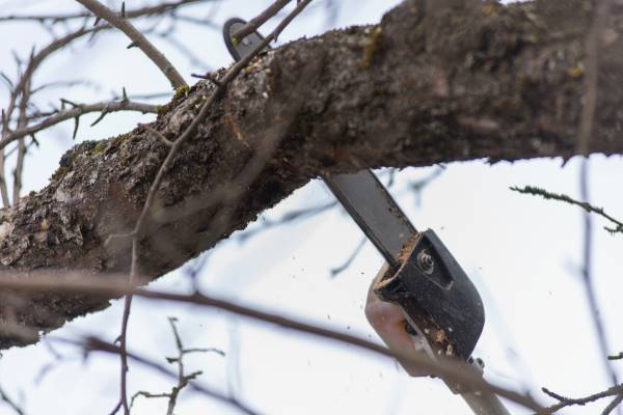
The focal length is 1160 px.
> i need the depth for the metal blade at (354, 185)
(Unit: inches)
Somewhere near 42.6 in.
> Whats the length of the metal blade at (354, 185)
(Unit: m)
Roughly 0.278 m at its longest.
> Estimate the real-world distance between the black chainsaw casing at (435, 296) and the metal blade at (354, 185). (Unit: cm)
Looks like 12.7 cm.
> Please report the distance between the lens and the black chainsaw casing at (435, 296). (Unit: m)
1.059 m or so.
